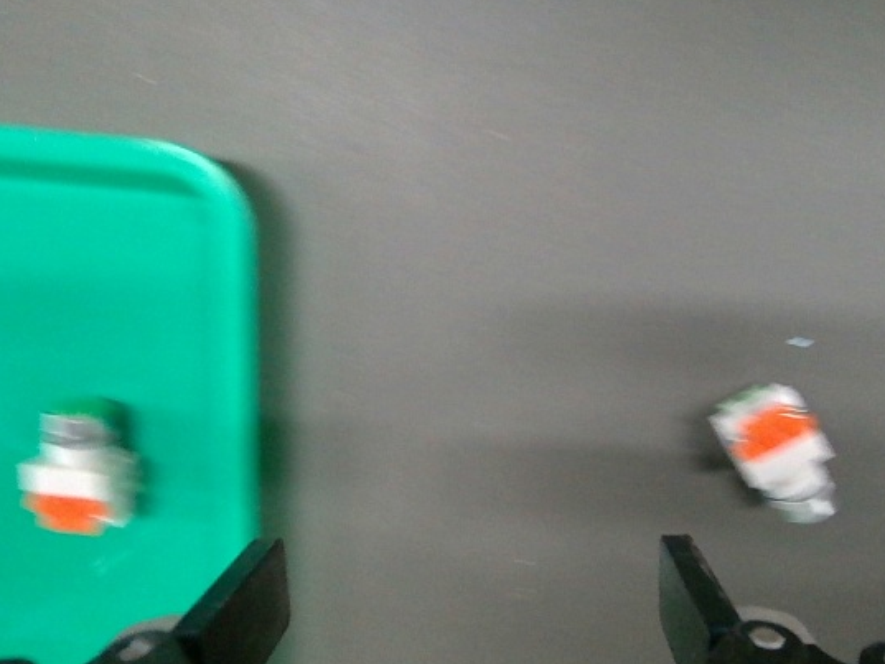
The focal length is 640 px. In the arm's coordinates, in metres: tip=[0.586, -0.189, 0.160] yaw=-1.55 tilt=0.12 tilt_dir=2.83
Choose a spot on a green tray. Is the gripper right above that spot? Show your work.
Green tray: at (121, 239)
Going straight down, the gripper lands at: (508, 395)
Offset right in the picture ≈ -0.190 m
Offset up in the picture ≈ 0.083 m
Picture right, in the arm's axes = (cos(yaw), sin(yaw)) = (cos(-1.55), sin(-1.55)) = (0.021, -1.000)
Picture up, in the arm's axes = (-sin(yaw), cos(yaw)) = (1.000, 0.021)
Move = offset right · picture right + offset up · picture up = -0.190 · (0.021, -1.000) + 0.083 · (1.000, 0.021) = (0.079, 0.192) m
Target = tip + move = (0.586, -0.189) + (0.079, 0.192) = (0.665, 0.003) m
Length of the move = √(0.079² + 0.192²) = 0.208 m
Lined up (within 0.02 m)? 0.208 ≥ 0.02, so no
